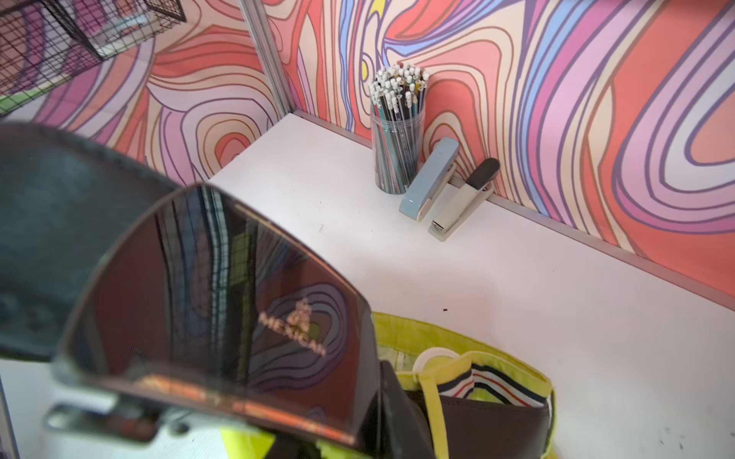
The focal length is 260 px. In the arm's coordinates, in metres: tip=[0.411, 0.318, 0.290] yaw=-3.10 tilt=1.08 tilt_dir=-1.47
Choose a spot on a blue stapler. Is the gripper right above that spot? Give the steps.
Blue stapler: pixel (431, 179)
Going straight down, the gripper lands at: (380, 410)
Offset right in the picture: about 0.104 m
Offset up in the picture: about 0.305 m
Picture right, in the arm's axes = (cos(yaw), sin(yaw)) = (cos(-3.10), sin(-3.10)) = (-0.999, -0.042)
Picture up, in the arm's axes = (-sin(yaw), cos(yaw)) = (0.042, -0.999)
Move = offset right * picture right + offset up * picture up = 0.104 * (-0.999, -0.042) + 0.305 * (0.042, -0.999) = (-0.091, -0.309) m
New position = tip + move = (0.411, 0.318) + (-0.091, -0.309) = (0.320, 0.009) m
Length of the move = sqrt((-0.091)^2 + (-0.309)^2) = 0.322 m
Lined up (within 0.02 m)? 0.322 >= 0.02, so no
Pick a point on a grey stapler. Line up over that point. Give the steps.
Grey stapler: pixel (463, 202)
Going straight down, the gripper lands at: (380, 410)
Offset right in the picture: about 0.151 m
Offset up in the picture: about 0.266 m
Picture right, in the arm's axes = (cos(yaw), sin(yaw)) = (cos(-3.10), sin(-3.10)) = (-0.999, -0.042)
Picture up, in the arm's axes = (-sin(yaw), cos(yaw)) = (0.042, -0.999)
Move = offset right * picture right + offset up * picture up = 0.151 * (-0.999, -0.042) + 0.266 * (0.042, -0.999) = (-0.140, -0.272) m
New position = tip + move = (0.411, 0.318) + (-0.140, -0.272) = (0.271, 0.046) m
Length of the move = sqrt((-0.140)^2 + (-0.272)^2) = 0.306 m
Lined up to begin with (within 0.02 m)? 0.306 >= 0.02, so no
